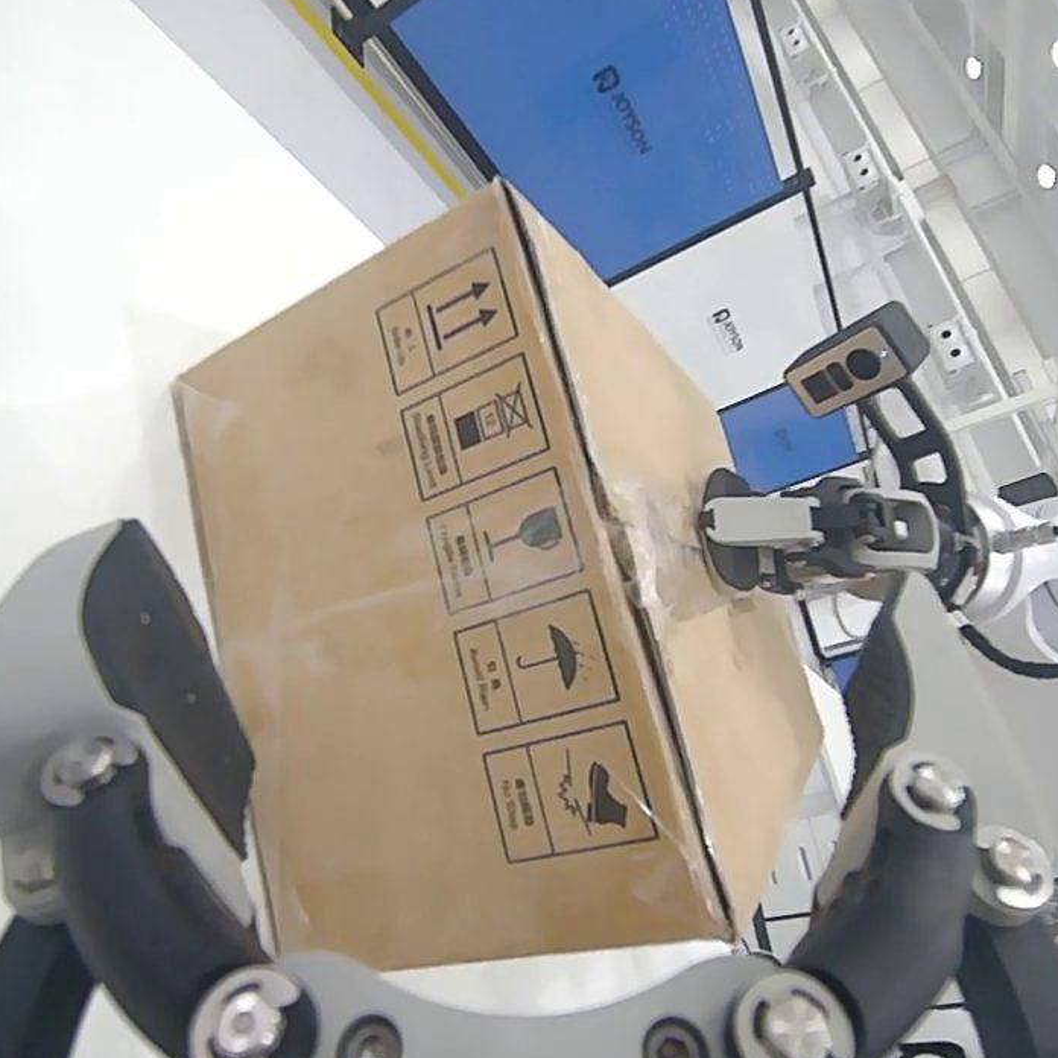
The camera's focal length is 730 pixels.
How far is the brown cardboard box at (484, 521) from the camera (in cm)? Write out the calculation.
True size ≈ 24.1 cm
Edges: (425, 226), (571, 949)
Size in the image = sqrt((571 - 425)^2 + (949 - 226)^2) = 738 px
Depth = focal length * true size / size in the image = 730 * 24.1 / 738 = 23.8 cm
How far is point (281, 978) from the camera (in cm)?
6.3
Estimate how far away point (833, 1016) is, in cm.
6.0
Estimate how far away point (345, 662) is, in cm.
24.9
